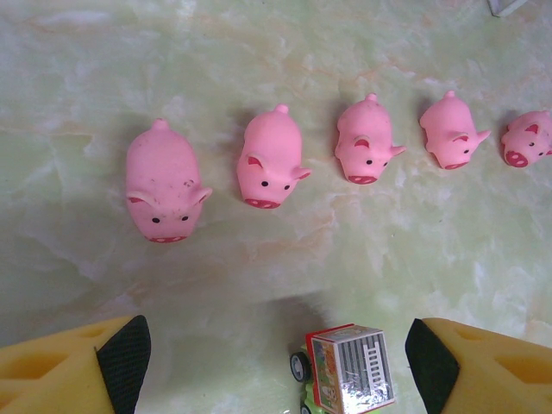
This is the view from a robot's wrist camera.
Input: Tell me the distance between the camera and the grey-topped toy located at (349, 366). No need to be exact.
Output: approx. 13 centimeters
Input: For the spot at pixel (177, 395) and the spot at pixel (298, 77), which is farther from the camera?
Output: the spot at pixel (298, 77)
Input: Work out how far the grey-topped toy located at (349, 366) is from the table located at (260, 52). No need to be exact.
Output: approx. 17 centimeters
